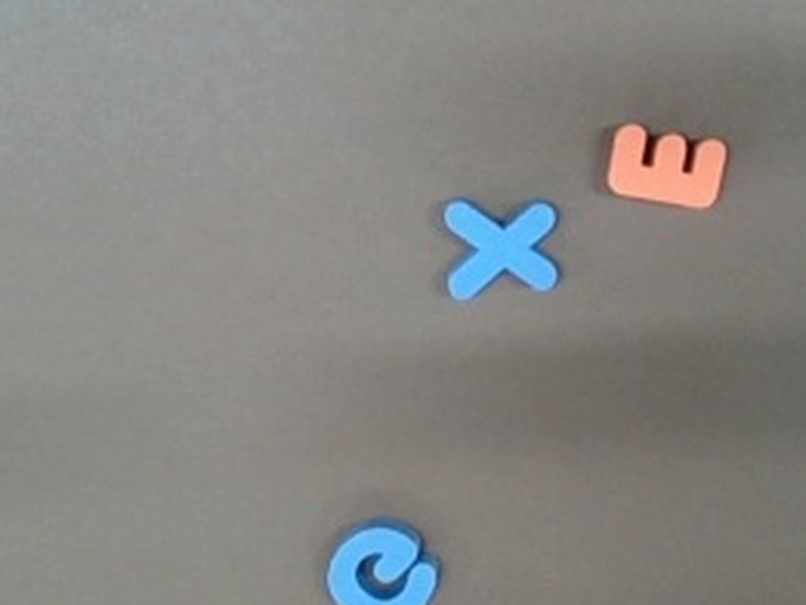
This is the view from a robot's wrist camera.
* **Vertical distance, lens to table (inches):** 13.8
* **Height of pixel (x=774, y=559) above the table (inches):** 0.0
